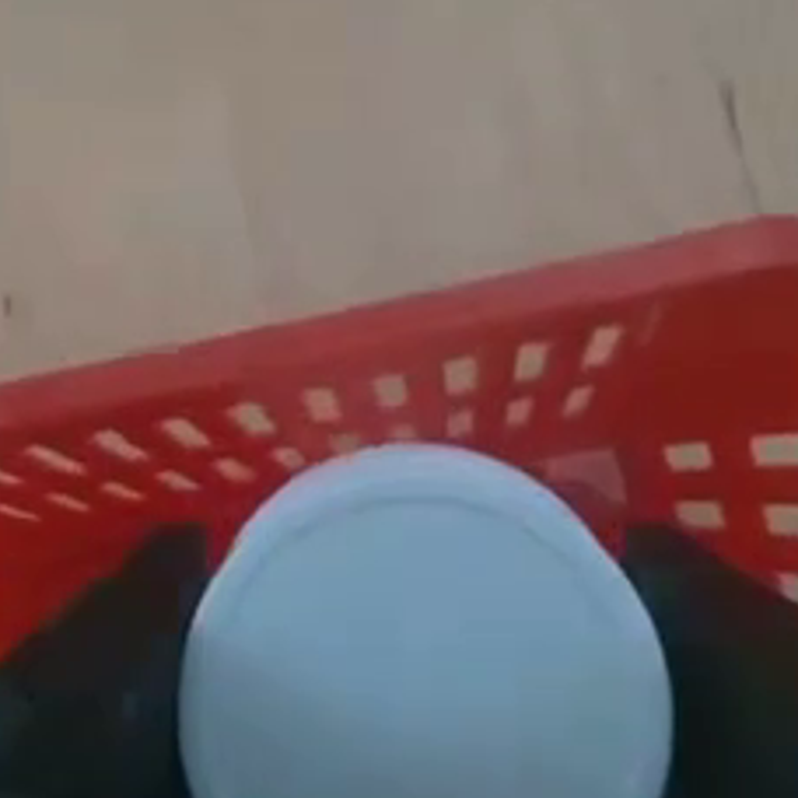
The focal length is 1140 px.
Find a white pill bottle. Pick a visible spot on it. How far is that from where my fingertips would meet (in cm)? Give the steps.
Where the fingertips would meet: pixel (399, 617), depth ≈ 10.9 cm
White pill bottle: pixel (428, 708), depth ≈ 6.9 cm
Forward = object depth - fingertip depth = 6.9 - 10.9 = -4.0 cm
Right of the fingertips ≈ -0.2 cm
Down from the fingertips ≈ -0.1 cm
Total distance = √(forward² + right² + down²) = √((-4.0)² + (-0.2)² + (-0.1)²) = 4.0 cm
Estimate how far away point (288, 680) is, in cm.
7.1
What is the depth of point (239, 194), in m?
0.152
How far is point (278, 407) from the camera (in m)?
0.100
